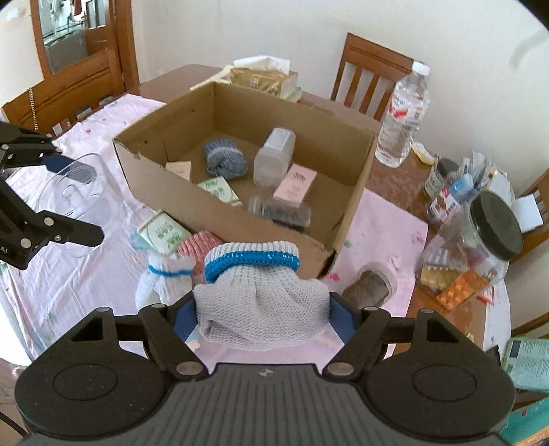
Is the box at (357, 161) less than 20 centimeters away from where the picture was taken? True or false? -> false
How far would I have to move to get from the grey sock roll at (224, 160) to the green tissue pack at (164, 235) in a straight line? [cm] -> 13.8
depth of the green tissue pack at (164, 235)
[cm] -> 29.3
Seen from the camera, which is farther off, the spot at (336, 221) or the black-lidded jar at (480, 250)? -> spot at (336, 221)
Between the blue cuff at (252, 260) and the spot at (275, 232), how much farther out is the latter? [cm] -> 8.2
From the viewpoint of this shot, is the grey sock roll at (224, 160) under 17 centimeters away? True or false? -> false
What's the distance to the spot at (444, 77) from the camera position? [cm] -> 78.4
